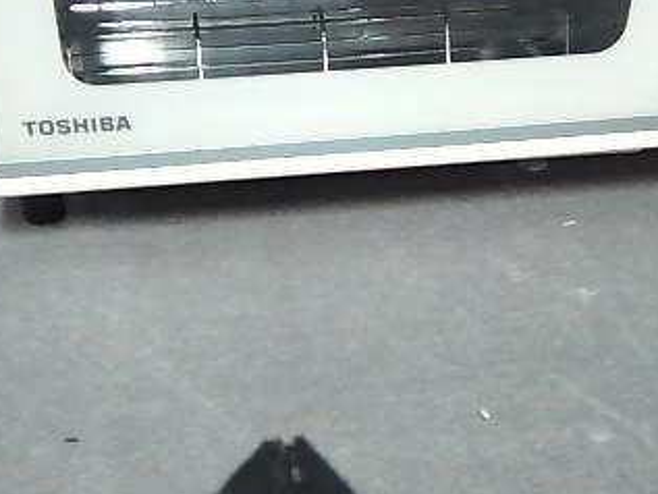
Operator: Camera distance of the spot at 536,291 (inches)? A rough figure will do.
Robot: 14
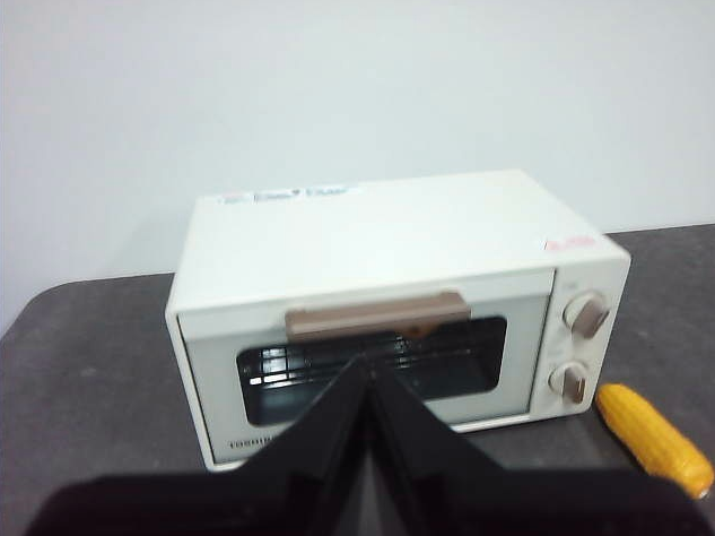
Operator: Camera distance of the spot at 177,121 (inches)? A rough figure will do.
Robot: 27
